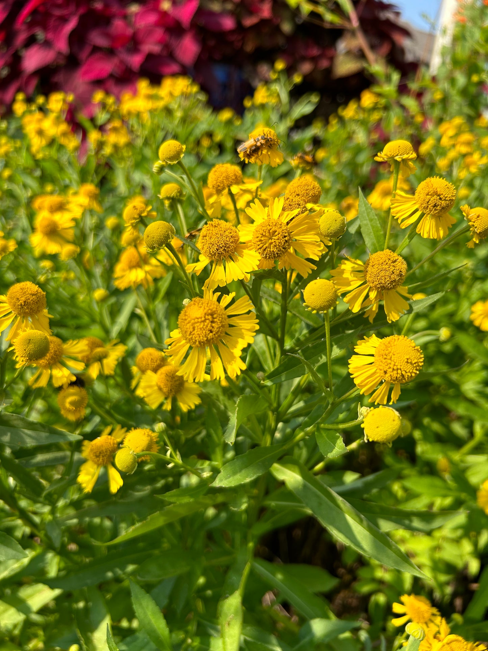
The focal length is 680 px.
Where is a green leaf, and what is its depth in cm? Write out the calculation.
Pixel: (343, 517)
Endpoints: (275, 464), (424, 577)
Span in the image = √((424 - 275)² + (577 - 464)²) = 187 px
Real span ≈ 6.1 cm
Distance from the camera = focal length · real span / span in the image = 680 · 6.1 / 187 = 22.2 cm
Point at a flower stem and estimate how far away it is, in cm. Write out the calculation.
Pixel: (393, 196)
Endpoints: (385, 249), (397, 160)
Span in the image = √((397 - 385)² + (249 - 160)²) = 90 px
Real span ≈ 3.1 cm
Distance from the camera = focal length · real span / span in the image = 680 · 3.1 / 90 = 23.4 cm
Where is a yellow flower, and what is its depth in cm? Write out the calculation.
Pixel: (212, 336)
Endpoints: (179, 374), (247, 297)
Span in the image = √((247 - 179)² + (374 - 297)²) = 103 px
Real span ≈ 3.3 cm
Distance from the camera = focal length · real span / span in the image = 680 · 3.3 / 103 = 21.8 cm
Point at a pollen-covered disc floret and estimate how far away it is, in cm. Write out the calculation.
Pixel: (202, 322)
Endpoints: (184, 339), (221, 305)
Span in the image = √((221 - 184)² + (339 - 305)²) = 50 px
Real span ≈ 1.6 cm
Distance from the camera = focal length · real span / span in the image = 680 · 1.6 / 50 = 21.8 cm
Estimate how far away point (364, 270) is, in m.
0.222
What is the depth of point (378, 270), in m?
0.213
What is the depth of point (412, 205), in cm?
23.0
